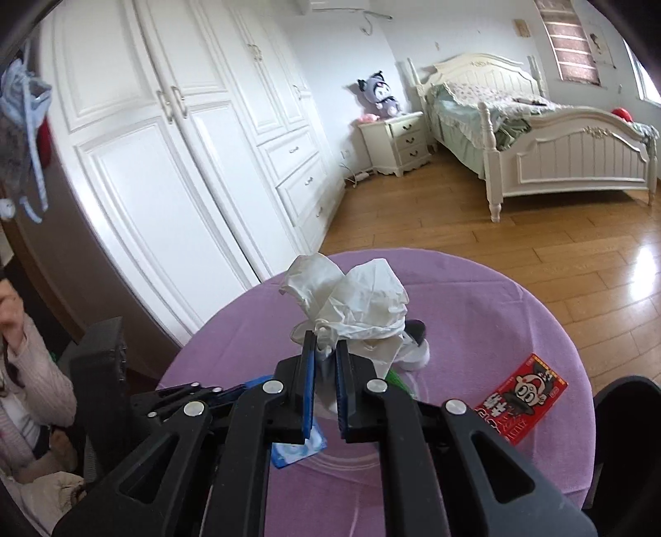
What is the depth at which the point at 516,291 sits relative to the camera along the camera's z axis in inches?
9.38

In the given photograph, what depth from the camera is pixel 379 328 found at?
12.9 centimetres

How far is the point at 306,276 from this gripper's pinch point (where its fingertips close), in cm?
4.2

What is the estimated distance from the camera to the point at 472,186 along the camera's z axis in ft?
5.463

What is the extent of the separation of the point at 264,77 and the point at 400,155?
1.601m

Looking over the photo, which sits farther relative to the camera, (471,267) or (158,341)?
(158,341)

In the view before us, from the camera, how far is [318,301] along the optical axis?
0.141m

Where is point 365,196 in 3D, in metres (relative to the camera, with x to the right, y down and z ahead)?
(0.378, -0.718, 2.222)

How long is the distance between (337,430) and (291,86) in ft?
6.908

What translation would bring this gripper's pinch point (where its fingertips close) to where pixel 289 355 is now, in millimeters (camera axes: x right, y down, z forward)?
(-44, 63, 180)

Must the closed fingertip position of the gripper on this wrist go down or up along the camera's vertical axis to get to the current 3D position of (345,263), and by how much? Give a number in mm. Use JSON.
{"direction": "up", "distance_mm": 56}

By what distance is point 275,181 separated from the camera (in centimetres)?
123.9

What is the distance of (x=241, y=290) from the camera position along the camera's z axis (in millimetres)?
958

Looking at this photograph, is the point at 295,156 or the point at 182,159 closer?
the point at 182,159

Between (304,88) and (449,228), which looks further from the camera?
(304,88)

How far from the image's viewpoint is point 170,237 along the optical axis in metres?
0.671

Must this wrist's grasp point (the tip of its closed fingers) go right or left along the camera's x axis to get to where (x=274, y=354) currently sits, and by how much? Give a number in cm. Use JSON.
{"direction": "left", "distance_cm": 6.4}

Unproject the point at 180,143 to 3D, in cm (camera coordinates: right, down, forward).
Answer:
(-48.8, -45.3, 68.6)

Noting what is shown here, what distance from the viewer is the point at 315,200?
1725mm

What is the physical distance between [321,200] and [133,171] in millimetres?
1422

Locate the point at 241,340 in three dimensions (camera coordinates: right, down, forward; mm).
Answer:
(-124, 97, 361)

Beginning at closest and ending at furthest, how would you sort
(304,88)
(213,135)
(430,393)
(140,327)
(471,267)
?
1. (430,393)
2. (471,267)
3. (140,327)
4. (213,135)
5. (304,88)

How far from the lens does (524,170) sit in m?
1.019

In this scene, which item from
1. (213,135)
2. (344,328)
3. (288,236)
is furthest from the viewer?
(288,236)

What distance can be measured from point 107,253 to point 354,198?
2.123m

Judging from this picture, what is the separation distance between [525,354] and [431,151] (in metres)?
3.039

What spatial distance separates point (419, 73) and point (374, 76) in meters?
0.692
